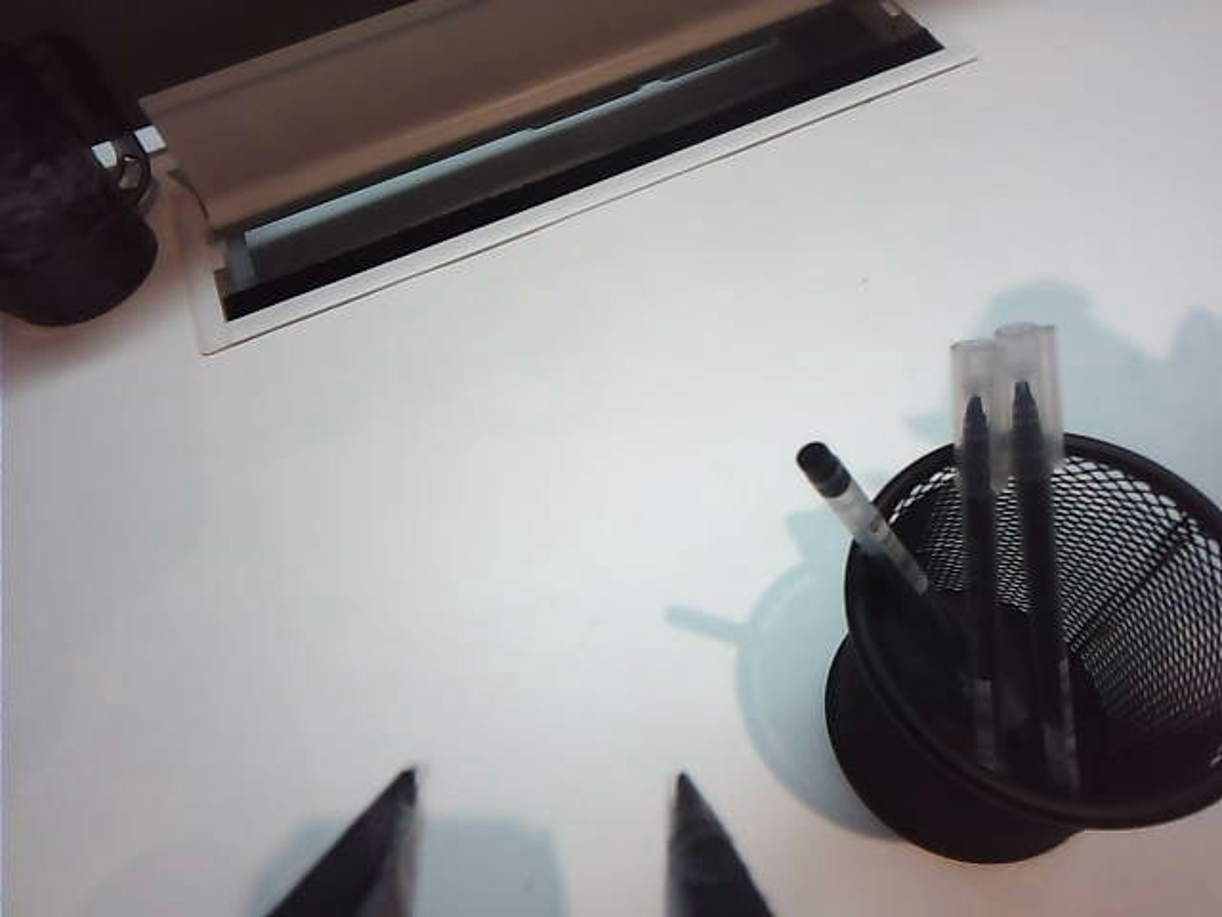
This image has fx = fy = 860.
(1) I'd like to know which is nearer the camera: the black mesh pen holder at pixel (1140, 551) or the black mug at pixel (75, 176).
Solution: black mesh pen holder
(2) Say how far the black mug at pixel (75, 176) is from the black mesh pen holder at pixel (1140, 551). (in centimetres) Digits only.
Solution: 42.7
